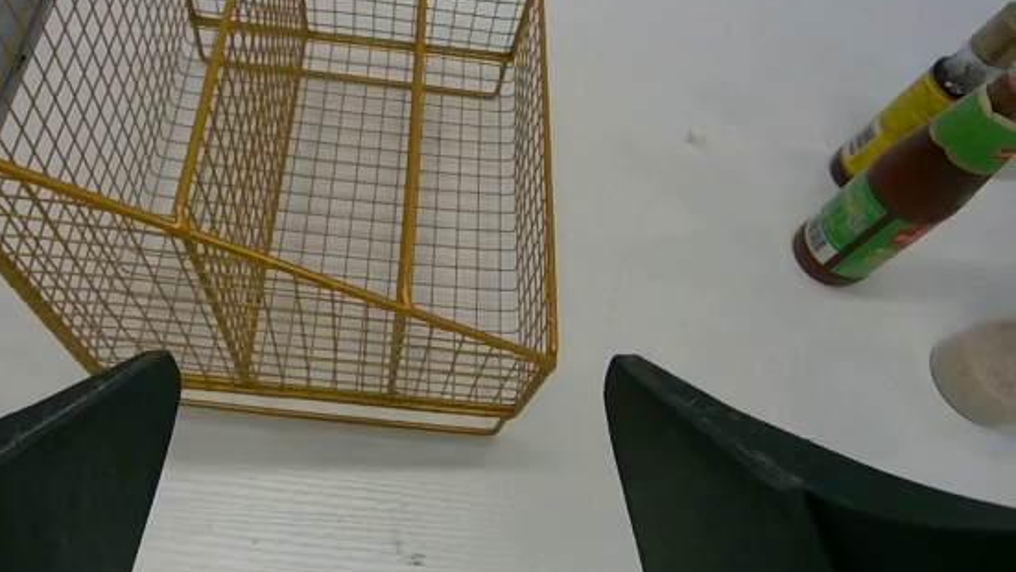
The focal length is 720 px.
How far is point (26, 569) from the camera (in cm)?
9.3
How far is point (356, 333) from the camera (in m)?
0.426
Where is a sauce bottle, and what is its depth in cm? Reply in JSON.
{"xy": [924, 179], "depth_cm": 39.1}
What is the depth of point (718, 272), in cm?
46.7
